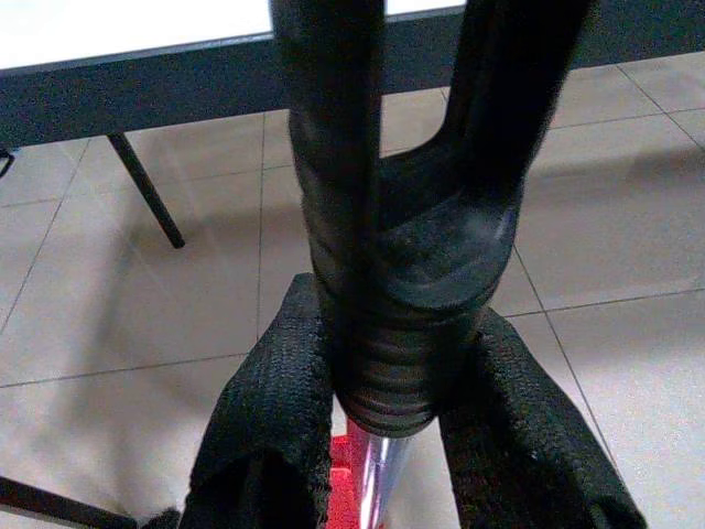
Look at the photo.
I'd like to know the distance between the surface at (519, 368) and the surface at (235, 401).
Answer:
Approx. 4.3 cm.
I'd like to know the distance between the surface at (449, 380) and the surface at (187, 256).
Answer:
Approx. 99.9 cm.
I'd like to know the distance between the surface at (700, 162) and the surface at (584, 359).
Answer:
Approx. 59.6 cm.
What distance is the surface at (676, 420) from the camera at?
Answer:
Approx. 69.9 cm.
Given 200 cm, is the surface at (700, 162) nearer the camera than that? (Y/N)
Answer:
Y.
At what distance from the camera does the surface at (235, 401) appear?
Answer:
Approx. 6.3 cm.
